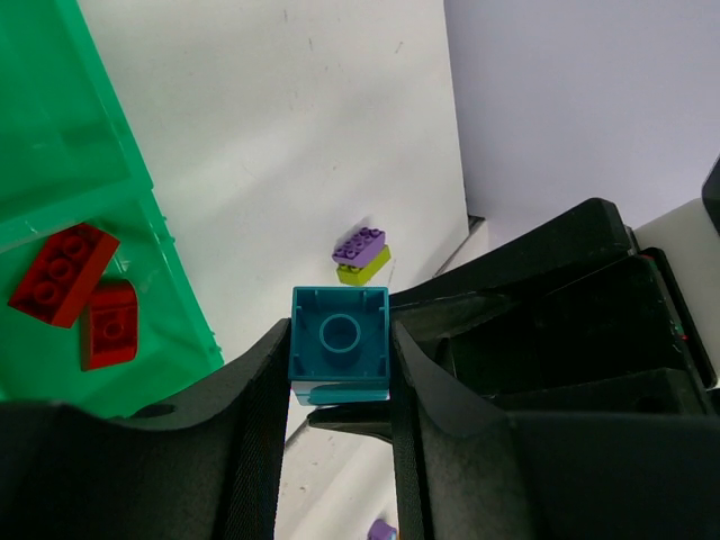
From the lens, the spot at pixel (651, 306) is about 5.5 in away.
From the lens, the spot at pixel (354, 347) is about 5.2 in away.
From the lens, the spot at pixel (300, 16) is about 15.9 in away.
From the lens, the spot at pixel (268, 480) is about 4.1 in away.
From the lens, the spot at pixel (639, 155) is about 23.0 in away.
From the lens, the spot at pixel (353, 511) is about 25.9 in away.
